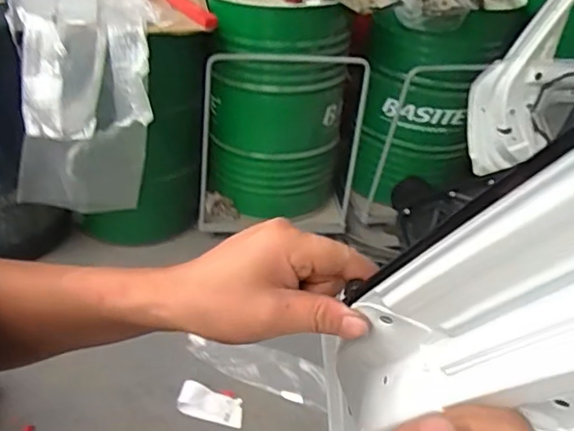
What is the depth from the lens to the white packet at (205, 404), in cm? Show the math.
Edges: (178, 394), (242, 419)
True span across the view ~ 21.2 cm
Apparent span = sqrt((242 - 178)**2 + (419 - 394)**2) = 69 px
Focal length ~ 550 px
Depth = focal length * true span / apparent span = 550 * 21.2 / 69 = 169.0 cm
